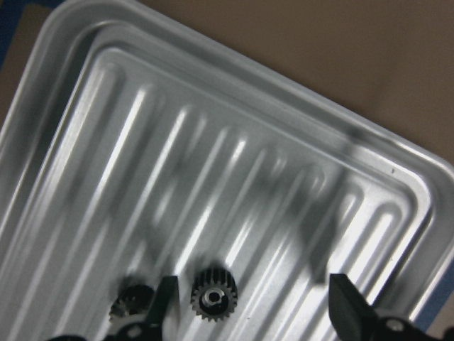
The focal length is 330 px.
Q: What is the position of the gear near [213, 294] expressed in the camera frame? Axes: x right, y down, z forward. Answer in inches.
A: [-0.3, 2.4, 6.3]
